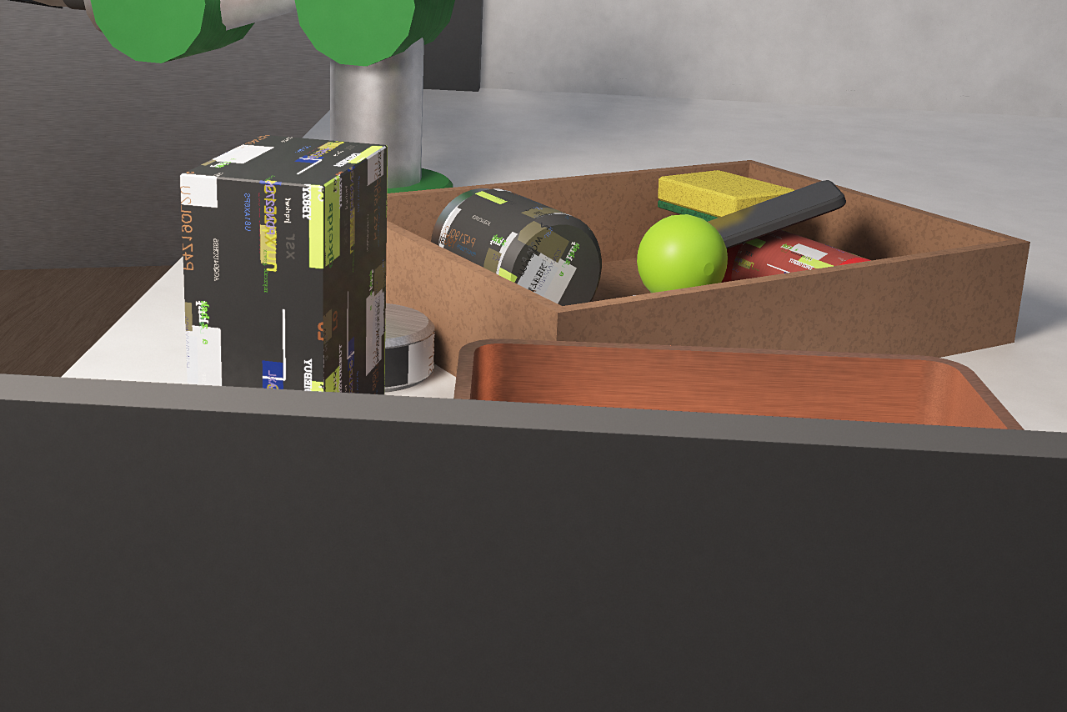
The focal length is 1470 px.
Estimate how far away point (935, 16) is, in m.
2.011
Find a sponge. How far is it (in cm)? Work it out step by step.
Pixel: (713, 193)
Edge pixels: (658, 201), (786, 187)
Size in the image = √((786 - 658)² + (201 - 187)²) = 129 px
True size ≈ 10.4 cm
Distance from the camera = focal length · true size / size in the image = 1470 · 10.4 / 129 = 118.5 cm
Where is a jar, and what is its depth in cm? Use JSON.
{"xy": [523, 243], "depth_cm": 98.0}
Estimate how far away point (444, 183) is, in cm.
131.0
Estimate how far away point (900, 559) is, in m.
0.416
